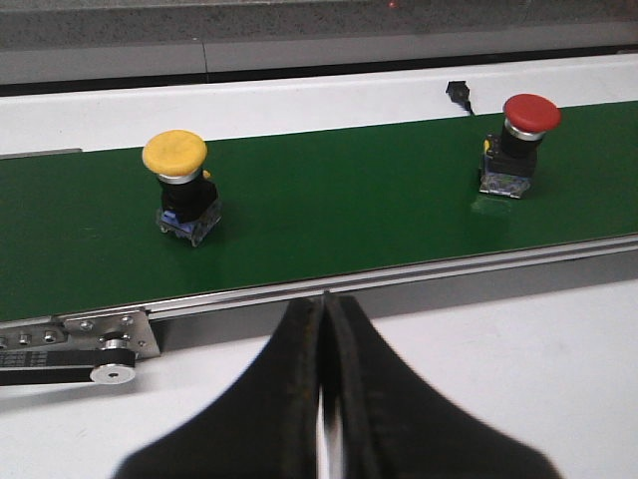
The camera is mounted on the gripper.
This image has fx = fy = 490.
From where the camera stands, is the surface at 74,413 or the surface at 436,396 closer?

the surface at 436,396

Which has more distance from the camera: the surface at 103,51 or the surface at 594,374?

the surface at 103,51

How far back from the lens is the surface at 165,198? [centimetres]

31.7 cm

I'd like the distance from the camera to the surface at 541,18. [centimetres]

58.8 cm

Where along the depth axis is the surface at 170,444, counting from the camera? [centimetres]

6.1 cm

